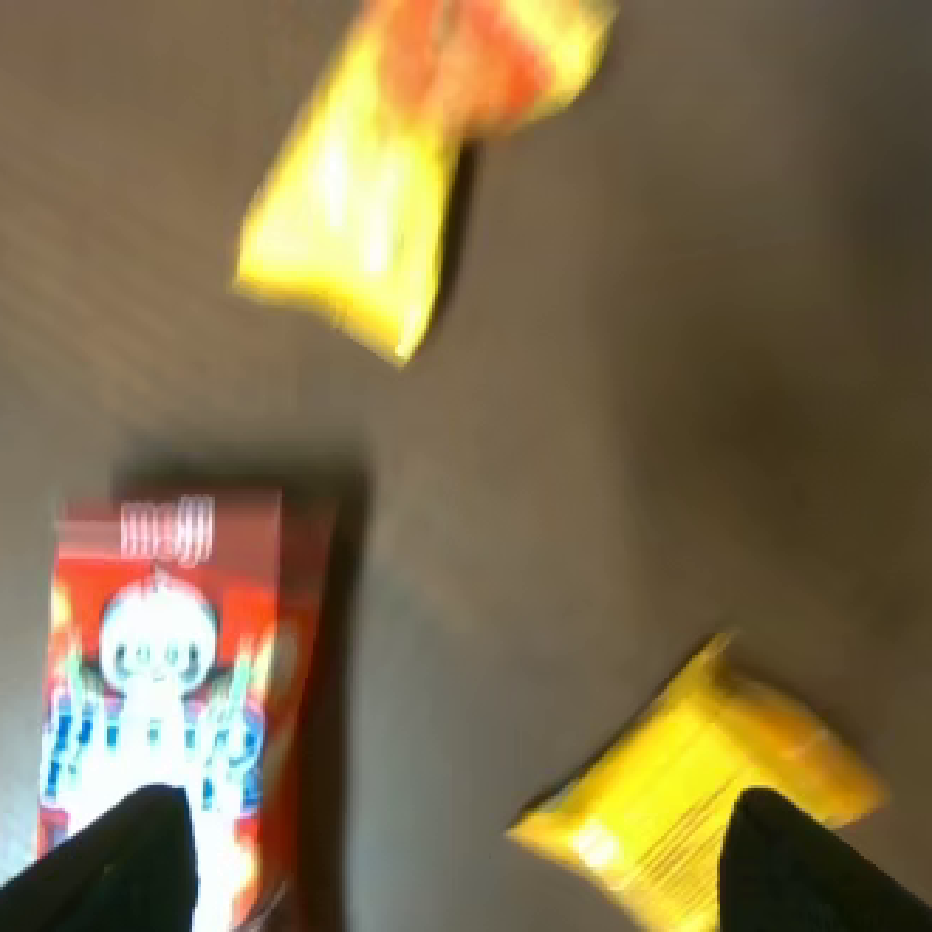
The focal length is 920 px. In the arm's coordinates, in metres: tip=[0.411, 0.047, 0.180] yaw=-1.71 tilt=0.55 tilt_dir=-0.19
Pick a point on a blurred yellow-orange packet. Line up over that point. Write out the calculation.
Blurred yellow-orange packet: pixel (402, 142)
Where the gripper would land: (427, 678)
Offset right in the image ≈ -0.009 m
Offset up in the image ≈ 0.154 m
Image right, in the arm's axes = (cos(yaw), sin(yaw)) = (cos(-1.71), sin(-1.71)) = (-0.139, -0.990)
Image up, in the arm's axes = (-sin(yaw), cos(yaw)) = (0.990, -0.139)
Move = offset right × image right + offset up × image up = -0.009 × (-0.139, -0.990) + 0.154 × (0.990, -0.139) = (0.154, -0.012) m
Goal = tip + move = (0.411, 0.047) + (0.154, -0.012) = (0.565, 0.035) m
Distance to move = √(0.154² + (-0.012)²) = 0.154 m
Lined up before the move (within 0.02 m)? 0.154 ≥ 0.02, so no
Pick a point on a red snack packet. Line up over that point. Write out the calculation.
Red snack packet: pixel (176, 710)
Where the gripper would land: (427, 678)
Offset right in the image ≈ -0.064 m
Offset up in the image ≈ -0.004 m
Image right, in the arm's axes = (cos(yaw), sin(yaw)) = (cos(-1.71), sin(-1.71)) = (-0.139, -0.990)
Image up, in the arm's axes = (-sin(yaw), cos(yaw)) = (0.990, -0.139)
Move = offset right × image right + offset up × image up = -0.064 × (-0.139, -0.990) + (-0.004) × (0.990, -0.139) = (0.005, 0.064) m
Goal = tip + move = (0.411, 0.047) + (0.005, 0.064) = (0.416, 0.111) m
Distance to move = √(0.005² + 0.064²) = 0.064 m
Lined up before the move (within 0.02 m)? 0.064 ≥ 0.02, so no
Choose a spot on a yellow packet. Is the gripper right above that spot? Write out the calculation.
Yellow packet: pixel (699, 792)
Where the gripper would land: (427, 678)
Offset right in the image ≈ 0.076 m
Offset up in the image ≈ -0.028 m
Image right, in the arm's axes = (cos(yaw), sin(yaw)) = (cos(-1.71), sin(-1.71)) = (-0.139, -0.990)
Image up, in the arm's axes = (-sin(yaw), cos(yaw)) = (0.990, -0.139)
Move = offset right × image right + offset up × image up = 0.076 × (-0.139, -0.990) + (-0.028) × (0.990, -0.139) = (-0.038, -0.071) m
Goal = tip + move = (0.411, 0.047) + (-0.038, -0.071) = (0.373, -0.024) m
Distance to move = √((-0.038)² + (-0.071)²) = 0.081 m
Lined up (within 0.02 m)? 0.081 ≥ 0.02, so no
